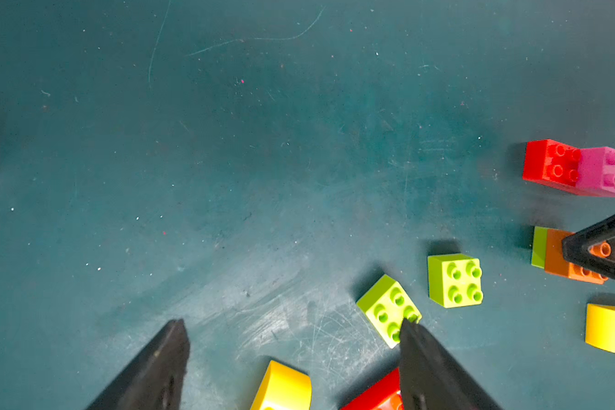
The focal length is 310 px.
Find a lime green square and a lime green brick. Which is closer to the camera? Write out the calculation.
Lime green square: pixel (538, 251), depth ≈ 25.6 cm
Lime green brick: pixel (385, 304), depth ≈ 22.1 cm
Depths: 22.1 < 25.6
Answer: lime green brick
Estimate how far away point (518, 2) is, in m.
0.270
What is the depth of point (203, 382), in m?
0.210
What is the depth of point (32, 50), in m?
0.203
